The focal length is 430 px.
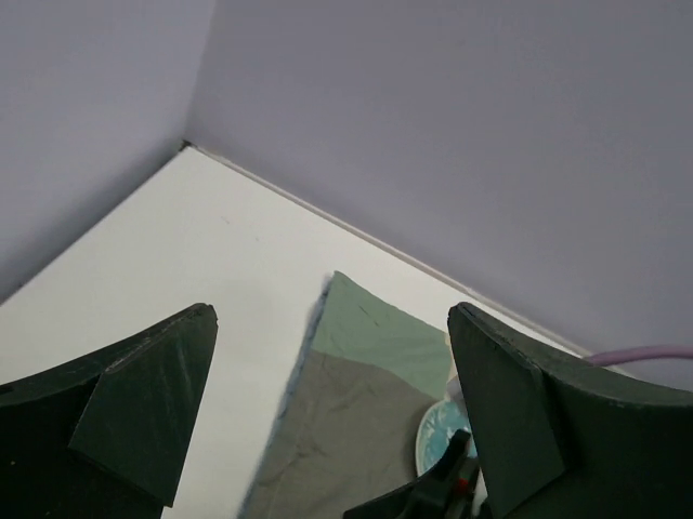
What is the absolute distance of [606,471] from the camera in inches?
2.46

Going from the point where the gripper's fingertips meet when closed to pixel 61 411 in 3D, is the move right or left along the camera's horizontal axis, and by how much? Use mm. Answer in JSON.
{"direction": "left", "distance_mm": 43}

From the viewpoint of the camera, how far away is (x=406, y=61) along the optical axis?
606mm

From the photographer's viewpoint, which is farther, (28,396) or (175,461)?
(175,461)

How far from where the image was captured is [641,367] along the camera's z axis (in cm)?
89.6

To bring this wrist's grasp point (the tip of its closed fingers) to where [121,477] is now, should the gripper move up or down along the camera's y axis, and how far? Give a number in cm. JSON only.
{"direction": "down", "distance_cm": 2.9}

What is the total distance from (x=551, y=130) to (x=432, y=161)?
182 mm

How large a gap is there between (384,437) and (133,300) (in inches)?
13.13

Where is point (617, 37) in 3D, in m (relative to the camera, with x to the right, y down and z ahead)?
(0.348, -0.297, 0.543)

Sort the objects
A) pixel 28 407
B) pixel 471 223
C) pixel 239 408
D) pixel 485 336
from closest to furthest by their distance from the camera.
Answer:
pixel 28 407
pixel 485 336
pixel 239 408
pixel 471 223

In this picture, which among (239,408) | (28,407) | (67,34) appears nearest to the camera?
(28,407)

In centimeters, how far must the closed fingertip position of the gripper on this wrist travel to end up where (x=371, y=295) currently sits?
52.5

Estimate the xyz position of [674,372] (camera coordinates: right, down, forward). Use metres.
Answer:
(0.689, 0.227, 0.889)

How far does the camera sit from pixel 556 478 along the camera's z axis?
0.08 meters

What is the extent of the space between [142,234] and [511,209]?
577 millimetres

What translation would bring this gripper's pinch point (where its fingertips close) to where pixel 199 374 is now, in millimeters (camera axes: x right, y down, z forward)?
(-42, 19, -14)

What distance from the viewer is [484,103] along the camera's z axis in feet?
2.05

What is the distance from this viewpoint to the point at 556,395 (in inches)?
3.00

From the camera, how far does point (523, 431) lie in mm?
90

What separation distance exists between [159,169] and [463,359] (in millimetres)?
707

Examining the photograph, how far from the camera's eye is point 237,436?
432 millimetres

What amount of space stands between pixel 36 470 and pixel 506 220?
0.75 meters

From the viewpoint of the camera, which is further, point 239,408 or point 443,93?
point 443,93

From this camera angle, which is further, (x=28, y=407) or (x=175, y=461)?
(x=175, y=461)

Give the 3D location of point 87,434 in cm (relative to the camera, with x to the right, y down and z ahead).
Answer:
(-4.9, 3.1, 7.8)

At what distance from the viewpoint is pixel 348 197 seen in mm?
763

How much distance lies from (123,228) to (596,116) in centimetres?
67.2
